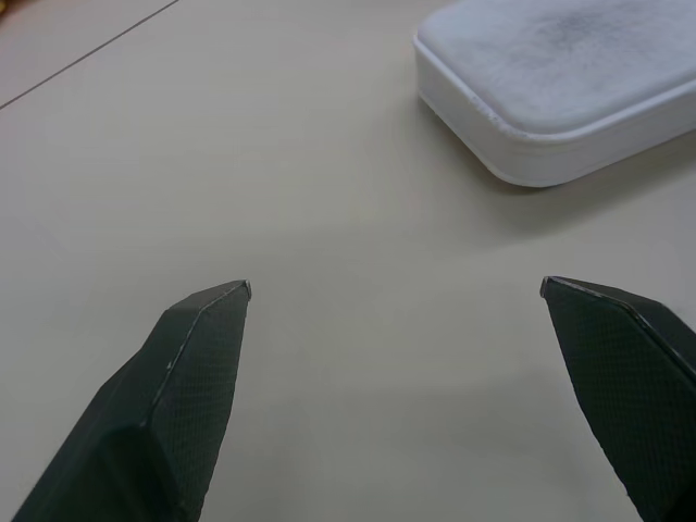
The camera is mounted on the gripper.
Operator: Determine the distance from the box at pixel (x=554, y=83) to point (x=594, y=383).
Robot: 8.7 centimetres.
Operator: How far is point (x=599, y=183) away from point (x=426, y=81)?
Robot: 6.8 centimetres.
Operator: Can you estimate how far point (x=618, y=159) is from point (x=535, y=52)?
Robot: 4.2 centimetres.
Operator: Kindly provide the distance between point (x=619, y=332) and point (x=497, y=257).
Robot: 5.9 centimetres.
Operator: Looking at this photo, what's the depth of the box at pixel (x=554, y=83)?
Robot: 12.2 centimetres.
